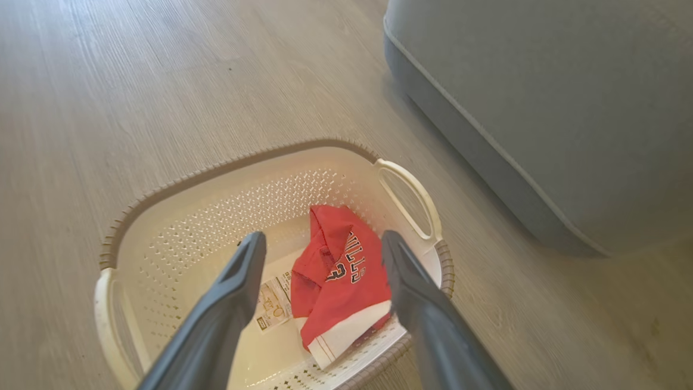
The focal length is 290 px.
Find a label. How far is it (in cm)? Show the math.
Location: (272, 309)
Endpoints: (272, 278), (273, 328)
Apparent span = √((273 − 272)² + (328 − 278)²) = 50 px
Actual span ≈ 6.2 cm
Depth = focal length × actual span ÷ apparent span = 290 × 6.2 ÷ 50 = 36.0 cm
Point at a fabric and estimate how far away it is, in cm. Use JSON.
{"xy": [574, 76], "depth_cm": 33.9}
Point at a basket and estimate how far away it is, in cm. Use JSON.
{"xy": [180, 229], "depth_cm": 31.4}
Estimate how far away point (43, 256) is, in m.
0.36
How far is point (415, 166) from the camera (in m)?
0.56
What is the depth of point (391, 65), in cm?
58.6
